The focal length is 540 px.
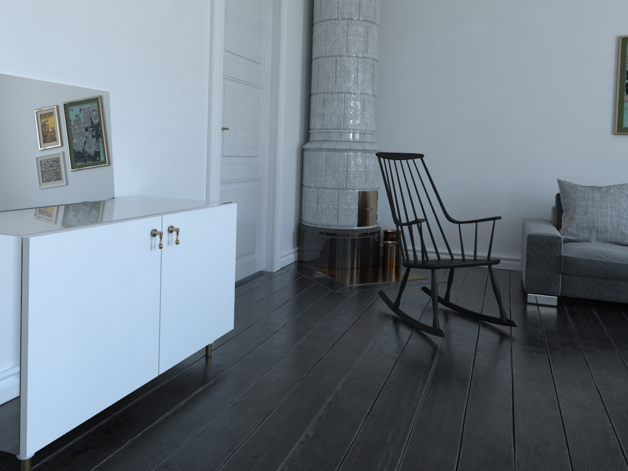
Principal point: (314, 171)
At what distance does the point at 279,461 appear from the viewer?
1.72 m

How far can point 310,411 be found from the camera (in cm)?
207

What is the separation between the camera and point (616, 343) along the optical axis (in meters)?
2.94

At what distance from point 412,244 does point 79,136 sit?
6.10 ft

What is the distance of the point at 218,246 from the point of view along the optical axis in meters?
2.45

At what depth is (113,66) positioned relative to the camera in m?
2.56

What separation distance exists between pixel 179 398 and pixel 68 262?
0.84 metres

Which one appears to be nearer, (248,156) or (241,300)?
(241,300)

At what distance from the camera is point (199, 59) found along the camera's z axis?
3.26m

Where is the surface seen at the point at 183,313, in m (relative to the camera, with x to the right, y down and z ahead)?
(-0.53, 0.58, 2.20)

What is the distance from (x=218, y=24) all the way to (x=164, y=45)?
1.90 ft

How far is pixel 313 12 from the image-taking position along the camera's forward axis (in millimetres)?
4898

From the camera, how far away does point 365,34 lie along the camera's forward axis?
4.67m

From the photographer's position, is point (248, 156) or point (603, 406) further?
point (248, 156)

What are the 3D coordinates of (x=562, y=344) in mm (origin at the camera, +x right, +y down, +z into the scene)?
(1334, 929, 2897)

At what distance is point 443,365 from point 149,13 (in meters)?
2.28

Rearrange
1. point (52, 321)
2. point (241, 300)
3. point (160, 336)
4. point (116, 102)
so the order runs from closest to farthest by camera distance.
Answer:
point (52, 321), point (160, 336), point (116, 102), point (241, 300)

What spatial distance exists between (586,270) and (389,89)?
7.87ft

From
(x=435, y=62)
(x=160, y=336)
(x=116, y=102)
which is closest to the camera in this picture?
(x=160, y=336)

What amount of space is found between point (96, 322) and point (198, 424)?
551mm

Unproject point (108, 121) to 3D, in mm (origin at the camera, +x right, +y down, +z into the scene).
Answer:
(-956, -230, 2516)

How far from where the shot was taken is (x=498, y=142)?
4811 mm

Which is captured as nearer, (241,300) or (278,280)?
(241,300)
